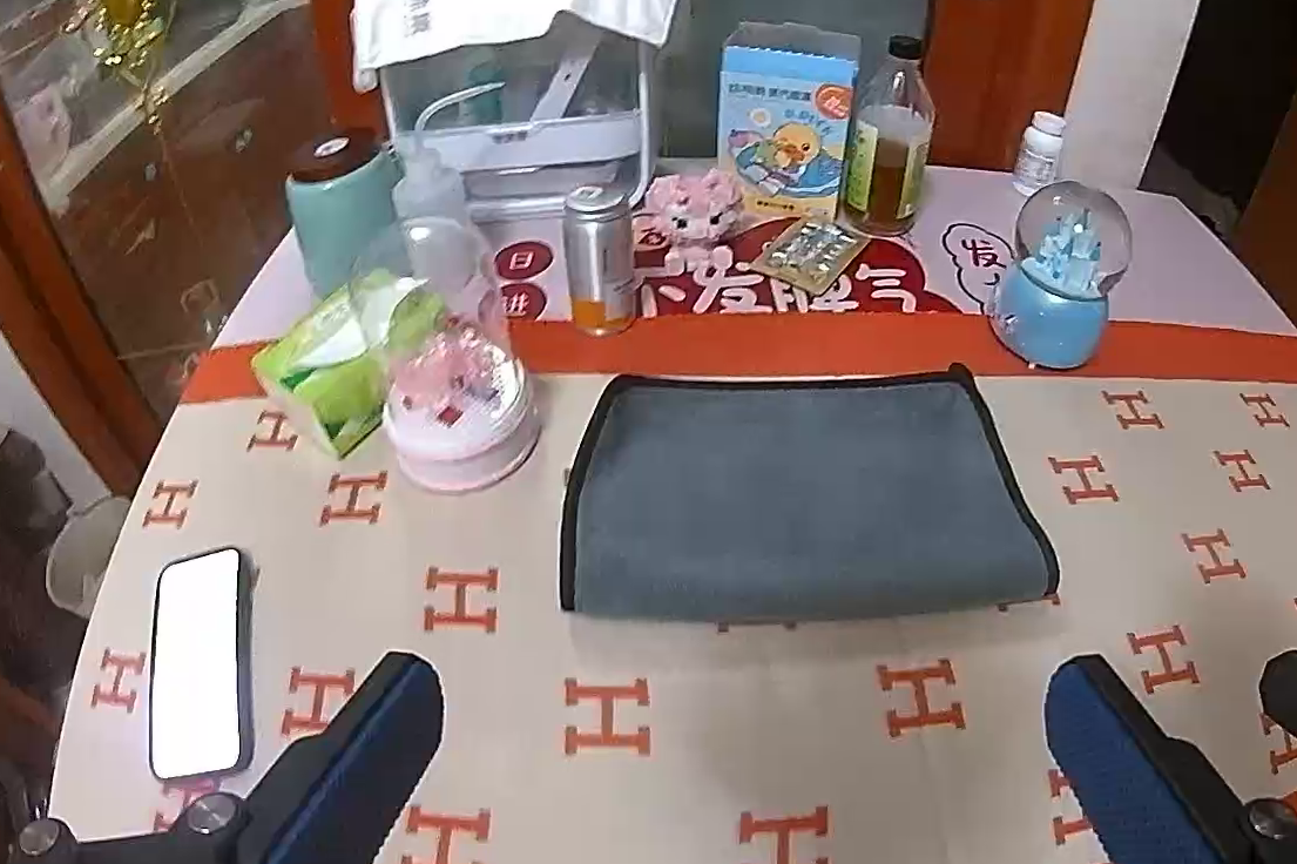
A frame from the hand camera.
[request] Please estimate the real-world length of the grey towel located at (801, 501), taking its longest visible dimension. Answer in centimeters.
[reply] 29.7cm
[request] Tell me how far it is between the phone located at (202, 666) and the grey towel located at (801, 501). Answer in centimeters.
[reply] 40.1cm
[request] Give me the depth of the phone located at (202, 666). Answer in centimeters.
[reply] 34.6cm
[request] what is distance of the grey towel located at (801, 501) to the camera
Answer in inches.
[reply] 17.9in
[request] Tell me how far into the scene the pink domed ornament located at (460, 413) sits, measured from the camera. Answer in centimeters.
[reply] 44.0cm
